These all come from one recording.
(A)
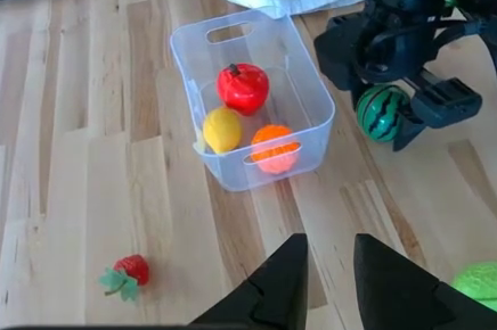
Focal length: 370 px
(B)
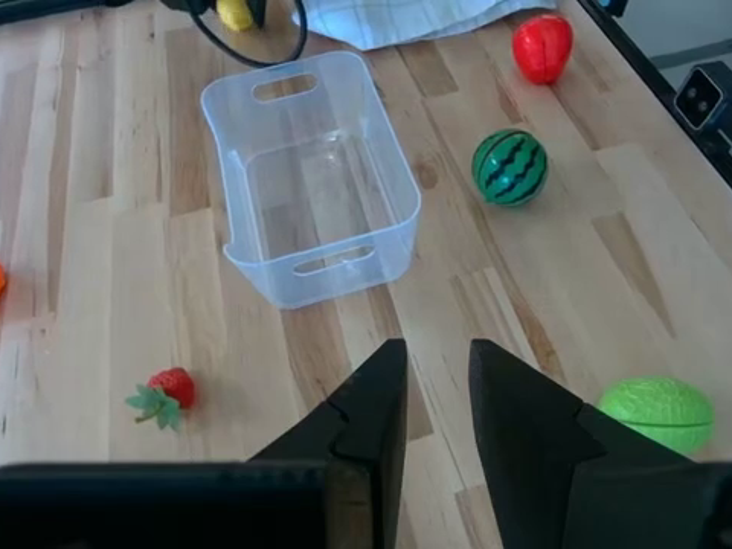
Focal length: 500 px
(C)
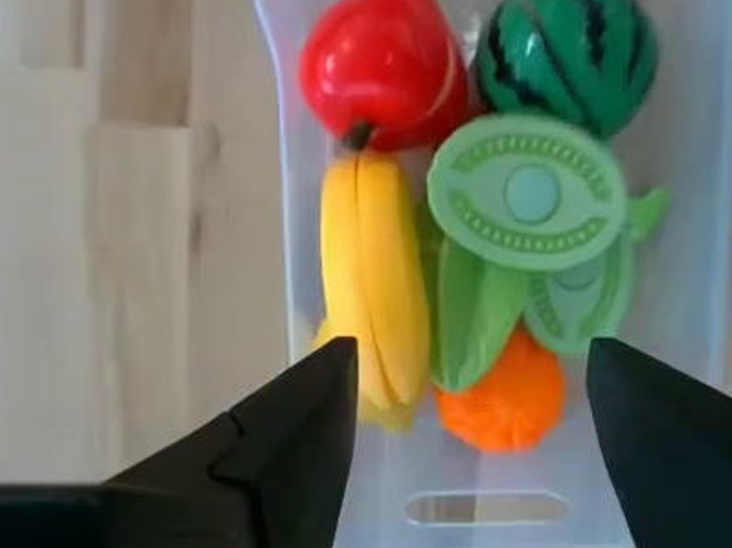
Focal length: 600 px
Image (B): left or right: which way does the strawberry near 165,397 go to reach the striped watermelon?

right

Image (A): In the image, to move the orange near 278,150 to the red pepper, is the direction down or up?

up

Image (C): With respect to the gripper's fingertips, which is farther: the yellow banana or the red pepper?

red pepper

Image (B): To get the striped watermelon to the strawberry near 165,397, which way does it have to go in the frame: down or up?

down

